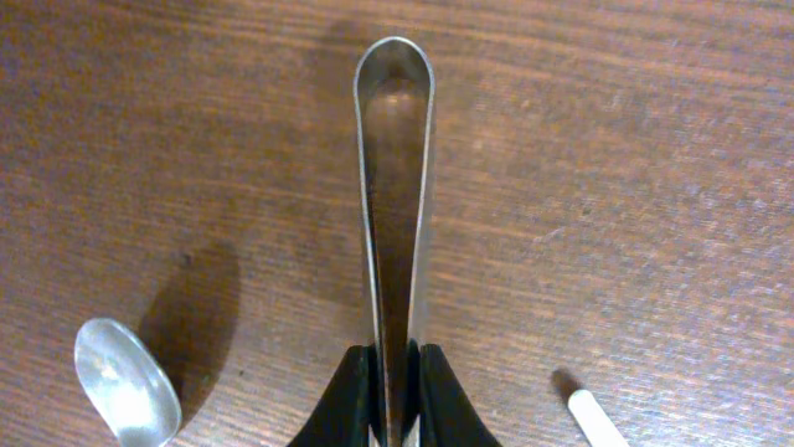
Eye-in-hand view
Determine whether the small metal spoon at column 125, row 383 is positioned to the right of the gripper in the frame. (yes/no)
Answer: no
